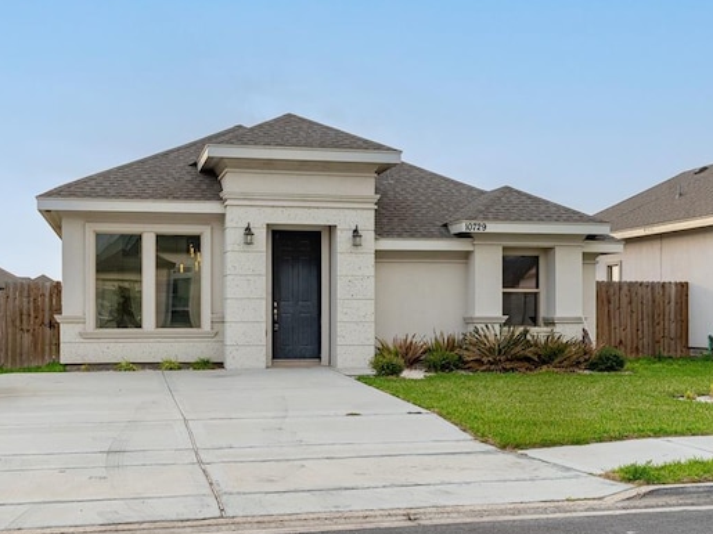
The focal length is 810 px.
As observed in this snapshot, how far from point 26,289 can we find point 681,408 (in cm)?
1326

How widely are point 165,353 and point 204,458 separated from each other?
8.51 meters

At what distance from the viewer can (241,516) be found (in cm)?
656

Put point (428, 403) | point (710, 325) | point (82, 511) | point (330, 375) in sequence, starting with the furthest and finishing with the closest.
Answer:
point (710, 325) > point (330, 375) > point (428, 403) > point (82, 511)

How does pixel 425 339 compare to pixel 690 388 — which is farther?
pixel 425 339

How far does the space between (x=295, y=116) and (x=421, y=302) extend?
4.95m

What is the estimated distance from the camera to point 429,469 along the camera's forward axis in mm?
8250

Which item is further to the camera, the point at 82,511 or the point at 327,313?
the point at 327,313

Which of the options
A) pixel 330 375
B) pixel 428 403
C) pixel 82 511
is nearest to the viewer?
pixel 82 511

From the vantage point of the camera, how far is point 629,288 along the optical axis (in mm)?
20741

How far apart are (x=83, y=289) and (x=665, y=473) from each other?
12209mm

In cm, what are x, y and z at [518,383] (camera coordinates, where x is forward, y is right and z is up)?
(1438, 287, -207)

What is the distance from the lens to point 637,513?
691 centimetres

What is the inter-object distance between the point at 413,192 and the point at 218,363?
6.32 metres

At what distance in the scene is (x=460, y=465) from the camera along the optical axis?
8.42m

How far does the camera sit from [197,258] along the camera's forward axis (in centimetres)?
1698

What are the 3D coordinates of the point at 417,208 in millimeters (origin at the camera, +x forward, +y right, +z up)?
(18771, 1410, 1365)

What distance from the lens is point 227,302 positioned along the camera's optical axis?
1623cm

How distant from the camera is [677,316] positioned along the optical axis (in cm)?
2132

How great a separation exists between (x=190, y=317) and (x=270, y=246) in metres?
2.27

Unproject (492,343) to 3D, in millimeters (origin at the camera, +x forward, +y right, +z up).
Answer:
(16592, 2774, -1573)

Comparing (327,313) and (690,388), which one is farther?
(327,313)

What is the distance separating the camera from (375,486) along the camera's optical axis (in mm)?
7594
